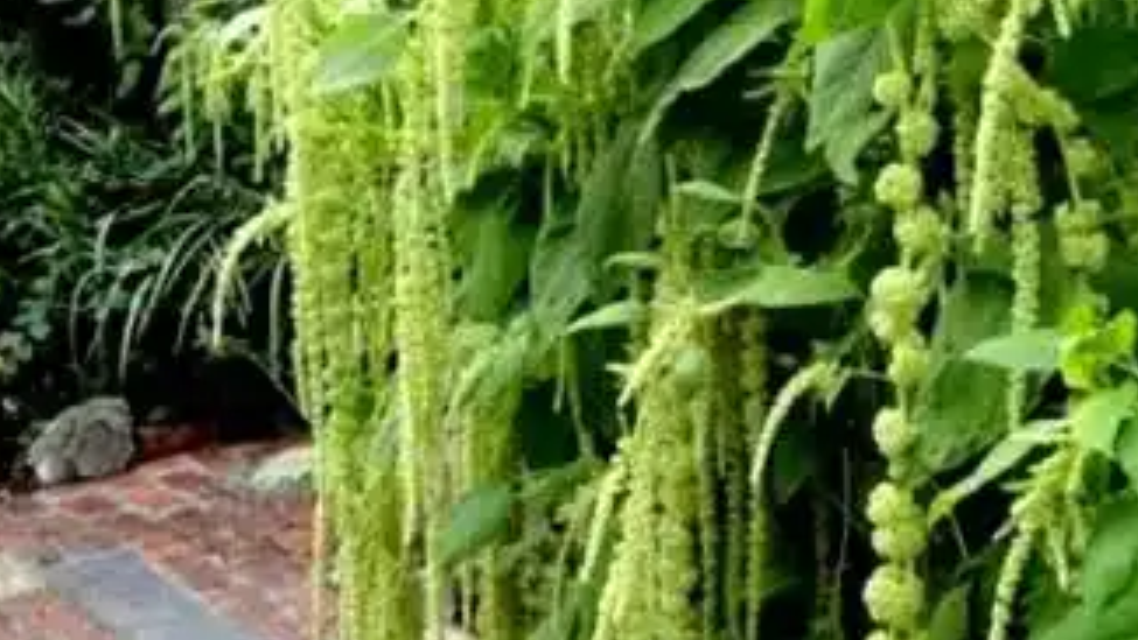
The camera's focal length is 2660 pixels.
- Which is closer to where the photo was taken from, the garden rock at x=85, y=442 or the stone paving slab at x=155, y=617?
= stone paving slab
